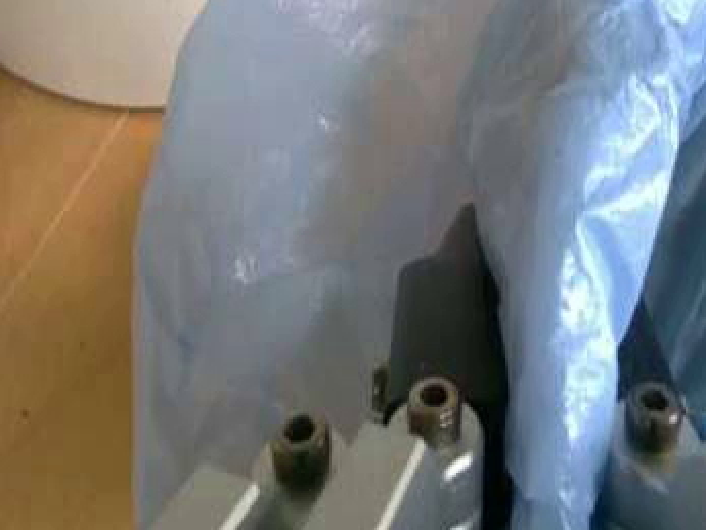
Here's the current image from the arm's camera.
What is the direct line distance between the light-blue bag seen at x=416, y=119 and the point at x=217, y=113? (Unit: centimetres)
Approximately 5 cm.
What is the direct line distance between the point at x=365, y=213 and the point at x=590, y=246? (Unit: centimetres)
Approximately 8 cm.
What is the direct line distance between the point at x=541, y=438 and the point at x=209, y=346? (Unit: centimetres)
Approximately 10 cm.
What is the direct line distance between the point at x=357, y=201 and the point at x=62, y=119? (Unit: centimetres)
Approximately 32 cm.
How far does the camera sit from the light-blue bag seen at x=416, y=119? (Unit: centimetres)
Approximately 17 cm.
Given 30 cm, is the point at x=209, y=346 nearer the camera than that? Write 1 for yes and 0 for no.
1
